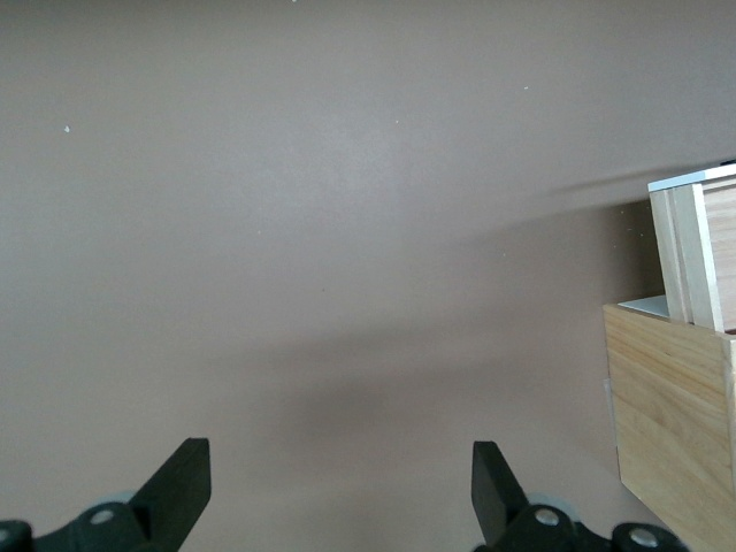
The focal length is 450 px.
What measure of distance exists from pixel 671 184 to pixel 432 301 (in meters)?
0.29

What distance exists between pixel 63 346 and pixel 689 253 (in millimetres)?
738

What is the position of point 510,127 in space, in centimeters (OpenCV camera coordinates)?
(17.5, -19.5, 56.2)

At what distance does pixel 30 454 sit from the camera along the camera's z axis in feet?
1.94

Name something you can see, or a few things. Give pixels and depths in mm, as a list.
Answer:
- box [667, 391]: 483 mm

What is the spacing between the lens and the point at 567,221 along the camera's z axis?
22.75 inches

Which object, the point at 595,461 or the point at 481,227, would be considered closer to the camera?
the point at 481,227

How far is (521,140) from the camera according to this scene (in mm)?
564

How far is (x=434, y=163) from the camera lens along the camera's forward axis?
0.56 meters

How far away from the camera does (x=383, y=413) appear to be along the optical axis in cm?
59.9

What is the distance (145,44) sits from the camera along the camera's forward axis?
538 mm

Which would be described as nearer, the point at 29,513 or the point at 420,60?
the point at 420,60

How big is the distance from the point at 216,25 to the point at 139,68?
108mm

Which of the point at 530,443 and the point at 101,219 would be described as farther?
the point at 530,443

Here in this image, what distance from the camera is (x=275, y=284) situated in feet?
1.89

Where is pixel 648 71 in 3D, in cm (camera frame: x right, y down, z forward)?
(34.9, -26.4, 55.8)

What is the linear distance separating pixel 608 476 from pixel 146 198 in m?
0.72

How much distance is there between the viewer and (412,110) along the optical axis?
0.56m
